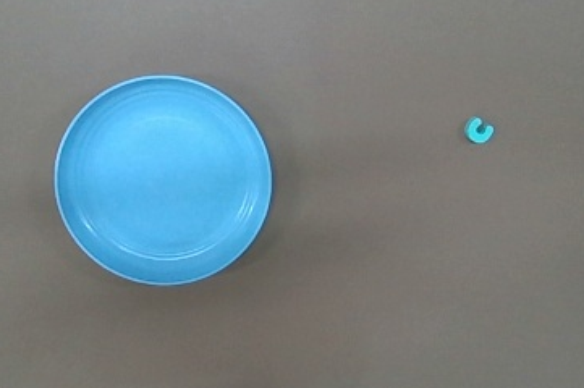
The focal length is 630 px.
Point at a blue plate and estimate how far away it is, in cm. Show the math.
Pixel: (164, 181)
Edge pixels: (54, 181), (272, 181)
Span in pixels = 272 - 54 = 218 px
True span ~ 20.2 cm
Depth = focal length * true span / span in pixels = 630 * 20.2 / 218 = 58.4 cm
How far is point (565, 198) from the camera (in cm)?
63.0
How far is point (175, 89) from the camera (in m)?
0.576
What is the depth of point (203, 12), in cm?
56.8
